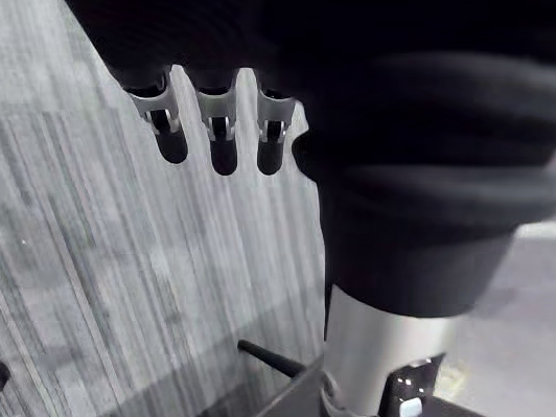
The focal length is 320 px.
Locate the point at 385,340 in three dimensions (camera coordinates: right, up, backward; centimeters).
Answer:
(2.4, -3.0, -7.2)

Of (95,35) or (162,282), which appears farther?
(162,282)

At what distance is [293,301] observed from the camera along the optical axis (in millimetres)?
924

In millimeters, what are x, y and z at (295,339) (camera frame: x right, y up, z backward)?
(51, -389, -940)

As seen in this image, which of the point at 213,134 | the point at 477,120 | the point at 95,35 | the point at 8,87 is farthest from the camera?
the point at 8,87

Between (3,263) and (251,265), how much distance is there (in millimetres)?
485

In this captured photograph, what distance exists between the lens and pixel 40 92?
1.704ft

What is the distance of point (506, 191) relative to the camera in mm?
55

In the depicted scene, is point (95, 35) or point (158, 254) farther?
point (158, 254)

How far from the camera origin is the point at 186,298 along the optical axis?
70.9cm

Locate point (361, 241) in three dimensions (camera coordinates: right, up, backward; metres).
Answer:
(0.017, -0.007, -0.065)

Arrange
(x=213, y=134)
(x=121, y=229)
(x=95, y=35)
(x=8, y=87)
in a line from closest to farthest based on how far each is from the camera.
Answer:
(x=95, y=35) → (x=213, y=134) → (x=8, y=87) → (x=121, y=229)

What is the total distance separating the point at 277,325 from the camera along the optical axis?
35.18 inches

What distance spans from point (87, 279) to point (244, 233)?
0.348 m

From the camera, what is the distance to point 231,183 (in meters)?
0.767

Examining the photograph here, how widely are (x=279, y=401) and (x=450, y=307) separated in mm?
596

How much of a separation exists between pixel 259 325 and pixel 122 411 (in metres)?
0.351

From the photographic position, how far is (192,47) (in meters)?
0.079

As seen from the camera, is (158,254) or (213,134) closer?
(213,134)

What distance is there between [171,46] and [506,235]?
86mm

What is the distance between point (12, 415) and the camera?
0.515 m

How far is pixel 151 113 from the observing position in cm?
14.4

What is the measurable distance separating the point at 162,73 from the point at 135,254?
58.8cm
